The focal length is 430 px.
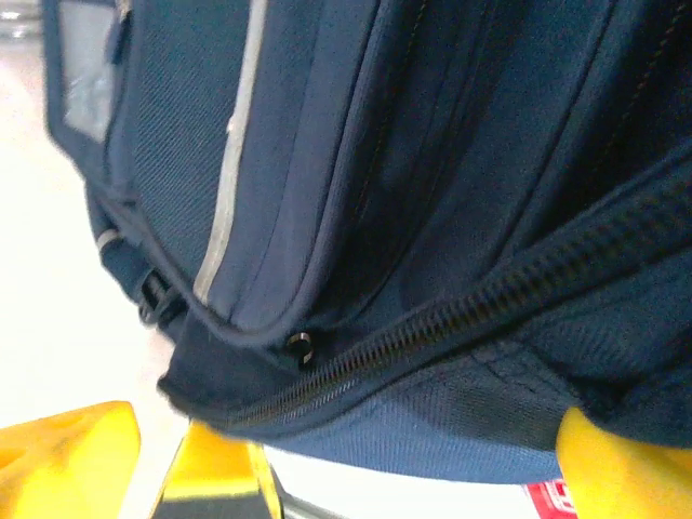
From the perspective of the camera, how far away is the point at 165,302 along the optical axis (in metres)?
0.219

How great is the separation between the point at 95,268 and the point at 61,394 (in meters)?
0.154

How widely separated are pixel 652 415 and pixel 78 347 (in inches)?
22.89

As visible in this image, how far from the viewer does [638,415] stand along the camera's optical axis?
0.223ft

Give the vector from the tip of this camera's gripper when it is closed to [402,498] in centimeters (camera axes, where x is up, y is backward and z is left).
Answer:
(-15.9, -25.6, -4.6)

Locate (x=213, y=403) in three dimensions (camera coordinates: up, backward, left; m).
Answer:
(-0.050, -0.150, 0.047)

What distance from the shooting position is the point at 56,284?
20.08 inches

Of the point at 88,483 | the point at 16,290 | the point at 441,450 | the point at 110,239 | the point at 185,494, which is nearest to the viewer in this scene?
the point at 88,483

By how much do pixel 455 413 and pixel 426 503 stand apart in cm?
27.8

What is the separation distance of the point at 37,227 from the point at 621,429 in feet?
2.013

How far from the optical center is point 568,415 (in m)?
0.089

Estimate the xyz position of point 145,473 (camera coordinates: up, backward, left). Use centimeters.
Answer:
(-25.9, -51.9, 24.7)

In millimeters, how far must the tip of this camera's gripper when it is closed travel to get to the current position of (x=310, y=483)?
445

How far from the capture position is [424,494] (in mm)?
326

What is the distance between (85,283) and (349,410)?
53.5cm

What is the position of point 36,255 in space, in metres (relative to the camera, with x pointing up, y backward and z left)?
(0.009, -0.504, 0.370)

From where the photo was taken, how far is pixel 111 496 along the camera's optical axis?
84 millimetres

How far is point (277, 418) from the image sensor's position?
0.120 metres

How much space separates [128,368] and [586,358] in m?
0.573

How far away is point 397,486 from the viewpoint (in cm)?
34.8

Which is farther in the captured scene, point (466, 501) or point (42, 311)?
point (42, 311)

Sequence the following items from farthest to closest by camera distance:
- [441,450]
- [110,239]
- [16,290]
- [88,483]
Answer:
[16,290]
[110,239]
[441,450]
[88,483]

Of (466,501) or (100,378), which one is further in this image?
(100,378)

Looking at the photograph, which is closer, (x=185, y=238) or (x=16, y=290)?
(x=185, y=238)

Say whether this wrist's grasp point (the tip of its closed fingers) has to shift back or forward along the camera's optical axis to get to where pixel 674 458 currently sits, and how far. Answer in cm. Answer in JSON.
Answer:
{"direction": "back", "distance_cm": 2.5}

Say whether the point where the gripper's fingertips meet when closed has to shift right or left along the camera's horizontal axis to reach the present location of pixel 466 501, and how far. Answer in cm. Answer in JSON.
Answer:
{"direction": "right", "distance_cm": 8.3}

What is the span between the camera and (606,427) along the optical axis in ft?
0.239
